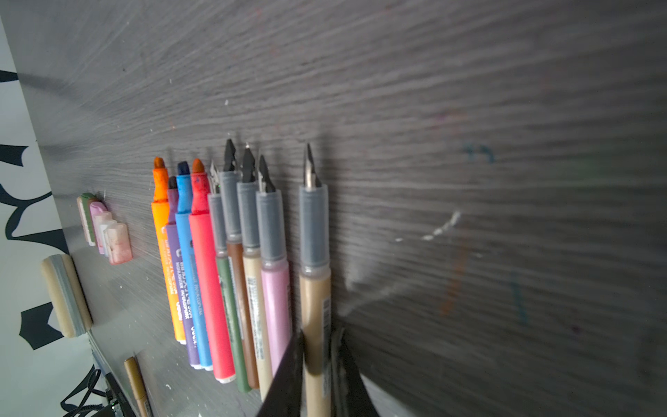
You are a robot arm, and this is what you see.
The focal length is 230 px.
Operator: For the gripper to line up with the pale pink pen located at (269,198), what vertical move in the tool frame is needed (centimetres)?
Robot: up: 5.1 centimetres
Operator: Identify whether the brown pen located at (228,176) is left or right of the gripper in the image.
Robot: left
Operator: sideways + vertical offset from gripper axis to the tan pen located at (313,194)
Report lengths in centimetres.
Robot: left: 0.1 centimetres and up: 5.6 centimetres
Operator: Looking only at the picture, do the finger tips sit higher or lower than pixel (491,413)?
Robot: higher
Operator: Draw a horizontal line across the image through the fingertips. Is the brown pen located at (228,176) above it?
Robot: yes
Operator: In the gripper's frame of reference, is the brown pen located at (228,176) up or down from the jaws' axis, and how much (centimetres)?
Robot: up: 5.4 centimetres
